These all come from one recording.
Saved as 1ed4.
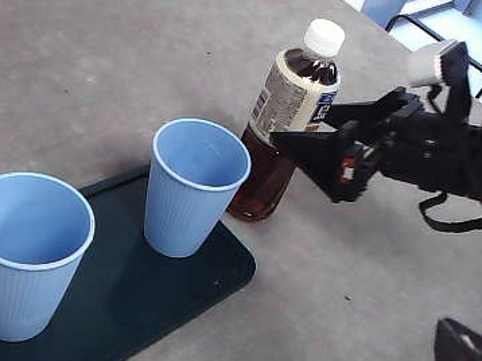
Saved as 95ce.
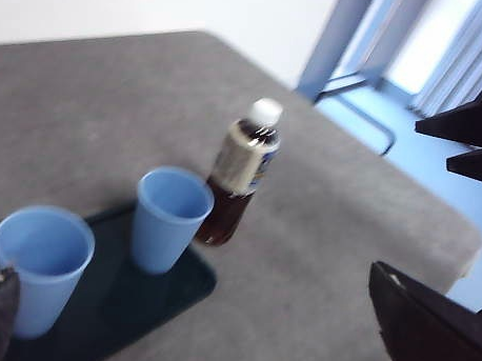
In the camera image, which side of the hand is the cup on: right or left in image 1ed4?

left

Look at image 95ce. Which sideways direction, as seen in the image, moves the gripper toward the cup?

left

